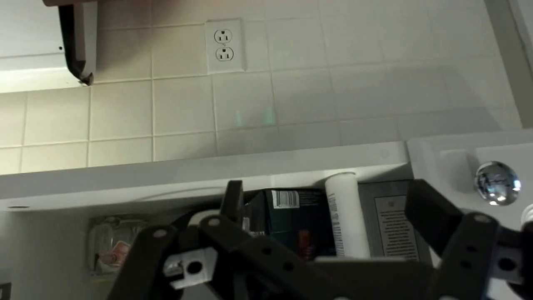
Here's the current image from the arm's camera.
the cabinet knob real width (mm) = 31
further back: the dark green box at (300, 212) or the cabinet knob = dark green box
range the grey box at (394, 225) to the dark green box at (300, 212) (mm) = 109
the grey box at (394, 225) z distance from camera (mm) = 342
